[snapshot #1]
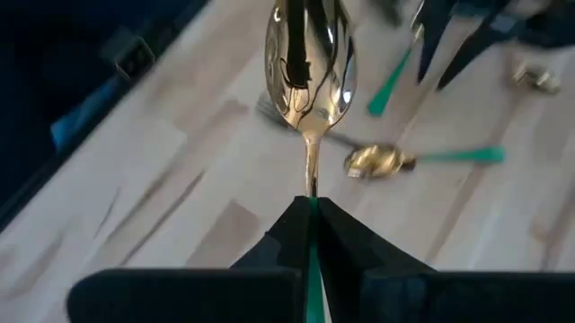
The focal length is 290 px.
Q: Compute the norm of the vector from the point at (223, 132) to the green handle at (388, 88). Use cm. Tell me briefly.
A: Estimated: 21.9 cm.
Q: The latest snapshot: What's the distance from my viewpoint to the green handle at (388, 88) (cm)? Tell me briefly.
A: I'd estimate 37.8 cm.
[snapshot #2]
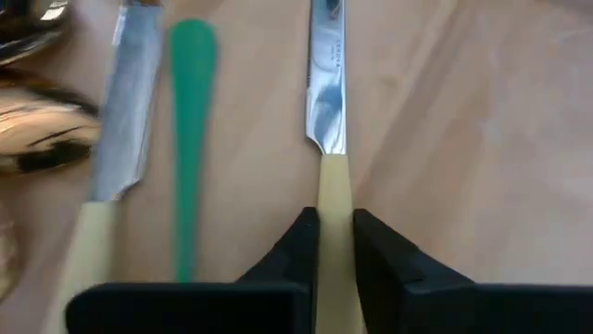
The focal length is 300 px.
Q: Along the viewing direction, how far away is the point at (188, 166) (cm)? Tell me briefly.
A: I'd estimate 10.8 cm.
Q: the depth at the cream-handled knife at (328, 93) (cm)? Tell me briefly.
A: The depth is 11.6 cm.
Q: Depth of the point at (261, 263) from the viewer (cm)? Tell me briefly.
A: Roughly 6.5 cm.
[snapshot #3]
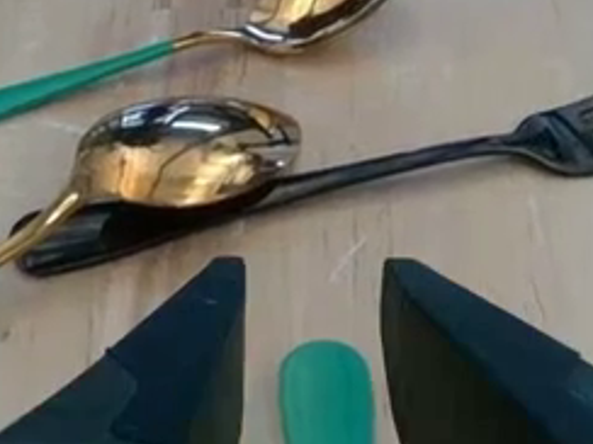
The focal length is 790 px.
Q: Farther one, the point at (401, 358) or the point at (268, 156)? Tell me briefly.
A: Probably the point at (268, 156).
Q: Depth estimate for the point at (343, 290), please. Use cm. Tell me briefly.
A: Its depth is about 19.3 cm.
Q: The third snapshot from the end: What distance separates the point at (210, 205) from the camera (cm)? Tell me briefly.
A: That's 33.6 cm.
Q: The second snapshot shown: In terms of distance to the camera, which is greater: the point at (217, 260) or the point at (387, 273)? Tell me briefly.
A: The point at (217, 260), I'd say.
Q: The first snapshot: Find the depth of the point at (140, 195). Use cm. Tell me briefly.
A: Somewhere near 33.6 cm.
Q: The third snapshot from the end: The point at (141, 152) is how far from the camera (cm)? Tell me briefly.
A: Looks like 34.7 cm.
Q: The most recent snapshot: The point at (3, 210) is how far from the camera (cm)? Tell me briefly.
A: Looks like 20.4 cm.
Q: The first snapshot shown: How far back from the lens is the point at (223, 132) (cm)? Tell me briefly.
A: Its depth is about 35.7 cm.
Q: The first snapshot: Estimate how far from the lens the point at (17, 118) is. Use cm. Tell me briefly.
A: It's about 34.6 cm away.
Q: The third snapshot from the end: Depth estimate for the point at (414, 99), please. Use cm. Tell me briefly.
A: Around 37.6 cm.
